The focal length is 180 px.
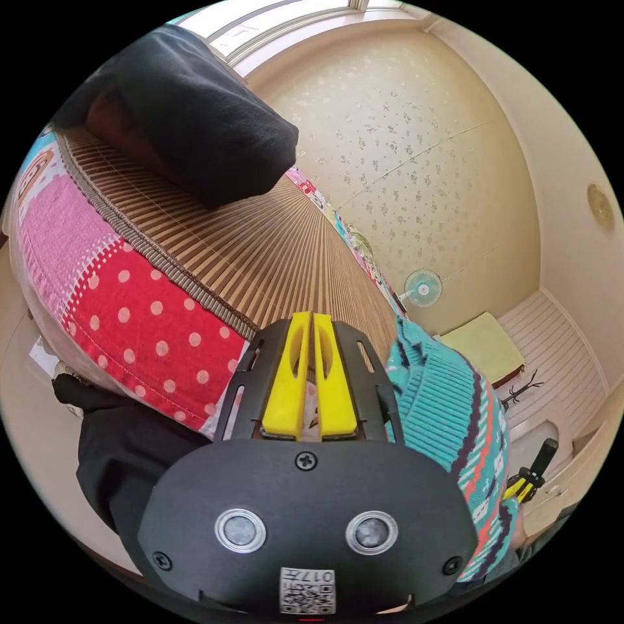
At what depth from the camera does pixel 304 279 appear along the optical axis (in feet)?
1.097

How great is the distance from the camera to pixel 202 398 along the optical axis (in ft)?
0.408

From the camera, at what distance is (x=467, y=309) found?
7.616ft

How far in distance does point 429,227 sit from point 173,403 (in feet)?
7.697

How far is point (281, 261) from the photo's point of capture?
0.970 ft

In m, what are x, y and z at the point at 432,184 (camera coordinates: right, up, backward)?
(1.219, 1.371, -1.344)

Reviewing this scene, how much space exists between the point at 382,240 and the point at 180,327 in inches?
83.19

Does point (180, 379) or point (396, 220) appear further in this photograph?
point (396, 220)

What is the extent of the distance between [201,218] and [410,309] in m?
2.426

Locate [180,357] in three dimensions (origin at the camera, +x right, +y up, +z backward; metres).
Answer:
(-0.102, -0.030, -0.117)

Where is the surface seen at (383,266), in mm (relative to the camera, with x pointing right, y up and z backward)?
(823, 623, -2042)

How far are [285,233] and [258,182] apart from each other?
0.763 feet

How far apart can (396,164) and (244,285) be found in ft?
6.635

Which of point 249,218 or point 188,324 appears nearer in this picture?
point 188,324

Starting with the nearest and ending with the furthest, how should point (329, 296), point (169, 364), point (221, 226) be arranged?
point (169, 364)
point (221, 226)
point (329, 296)

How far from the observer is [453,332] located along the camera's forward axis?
2.534 m

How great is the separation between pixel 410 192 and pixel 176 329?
2152 millimetres

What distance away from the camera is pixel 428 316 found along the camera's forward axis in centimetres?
247.4

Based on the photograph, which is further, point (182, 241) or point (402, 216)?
point (402, 216)

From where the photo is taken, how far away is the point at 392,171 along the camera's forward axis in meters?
1.349

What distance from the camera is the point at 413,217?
1621mm

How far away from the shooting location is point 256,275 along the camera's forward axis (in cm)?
22.2

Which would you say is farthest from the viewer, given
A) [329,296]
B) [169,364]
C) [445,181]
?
[445,181]
